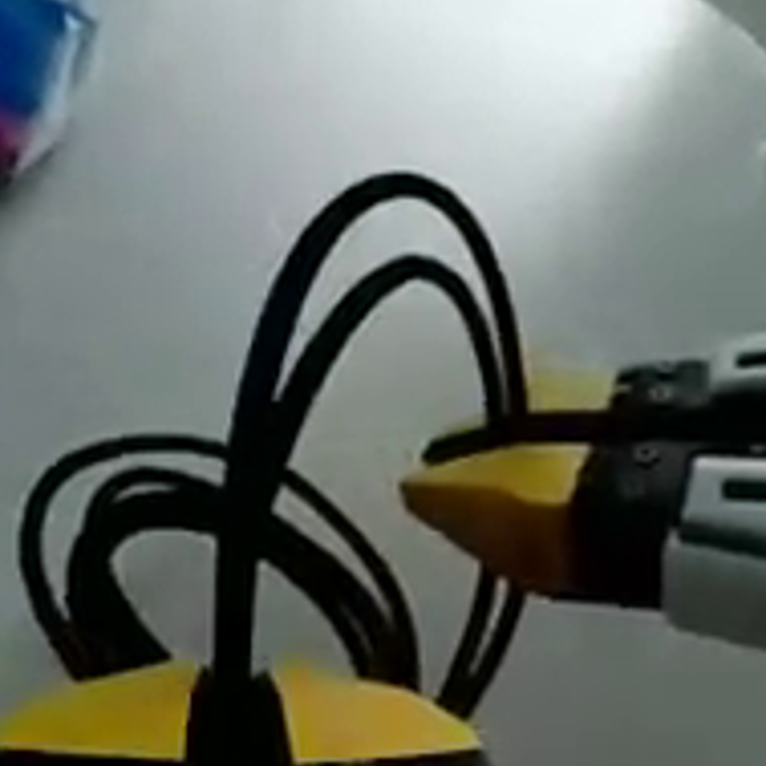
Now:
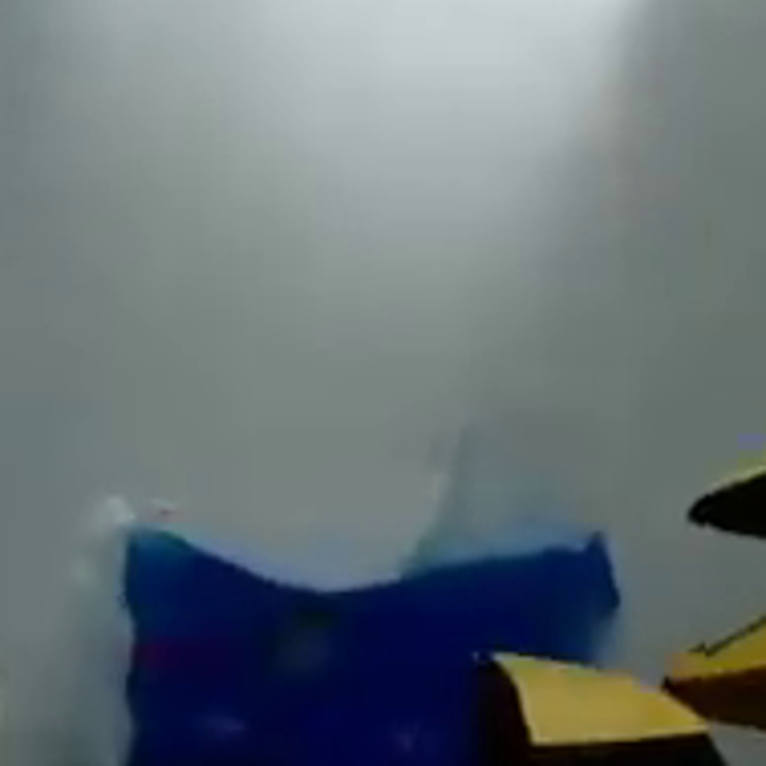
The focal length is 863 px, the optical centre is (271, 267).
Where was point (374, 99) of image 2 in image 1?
out of view
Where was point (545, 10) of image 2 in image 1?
out of view
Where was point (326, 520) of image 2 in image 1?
out of view
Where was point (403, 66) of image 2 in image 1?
out of view
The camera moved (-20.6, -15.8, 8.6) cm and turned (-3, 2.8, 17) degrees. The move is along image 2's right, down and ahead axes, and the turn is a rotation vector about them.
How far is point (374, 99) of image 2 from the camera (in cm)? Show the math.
Match in image 1: out of view, so can't triangulate
Depth ≈ 47.6 cm
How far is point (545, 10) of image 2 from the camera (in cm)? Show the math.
Match in image 1: out of view, so can't triangulate
Depth ≈ 64.8 cm
